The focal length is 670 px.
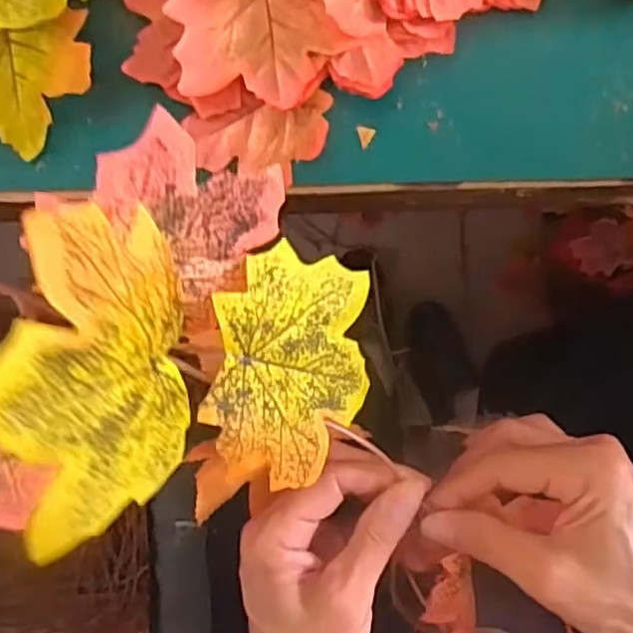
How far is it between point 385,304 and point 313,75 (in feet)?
2.36

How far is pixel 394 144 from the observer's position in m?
0.34

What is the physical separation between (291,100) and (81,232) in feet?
0.60

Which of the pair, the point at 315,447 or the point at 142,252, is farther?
the point at 315,447

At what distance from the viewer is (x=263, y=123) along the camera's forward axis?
354mm

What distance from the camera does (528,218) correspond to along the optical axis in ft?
3.11

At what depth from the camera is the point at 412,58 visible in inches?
13.52

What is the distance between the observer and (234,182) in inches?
9.18

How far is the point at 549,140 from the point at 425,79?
2.77 inches

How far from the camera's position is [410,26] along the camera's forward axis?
0.34 metres

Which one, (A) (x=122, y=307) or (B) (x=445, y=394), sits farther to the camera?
(B) (x=445, y=394)

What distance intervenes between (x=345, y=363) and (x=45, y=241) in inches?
5.75

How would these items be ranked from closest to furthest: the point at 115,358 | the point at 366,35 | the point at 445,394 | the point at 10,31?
1. the point at 115,358
2. the point at 366,35
3. the point at 10,31
4. the point at 445,394

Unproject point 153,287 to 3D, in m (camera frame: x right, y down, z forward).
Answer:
(-0.048, -0.008, 0.208)

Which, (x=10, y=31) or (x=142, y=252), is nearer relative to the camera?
(x=142, y=252)

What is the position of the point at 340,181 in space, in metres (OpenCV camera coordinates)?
(0.014, -0.067, 0.342)

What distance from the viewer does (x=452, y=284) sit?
1.00m

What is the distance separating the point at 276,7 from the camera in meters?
0.35

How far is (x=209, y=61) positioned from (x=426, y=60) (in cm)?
10.9

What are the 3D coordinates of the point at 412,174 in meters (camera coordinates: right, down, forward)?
(0.050, -0.070, 0.338)

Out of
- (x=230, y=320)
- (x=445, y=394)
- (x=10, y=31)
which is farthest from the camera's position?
(x=445, y=394)

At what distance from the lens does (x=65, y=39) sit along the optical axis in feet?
1.19

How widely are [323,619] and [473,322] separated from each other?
0.73m
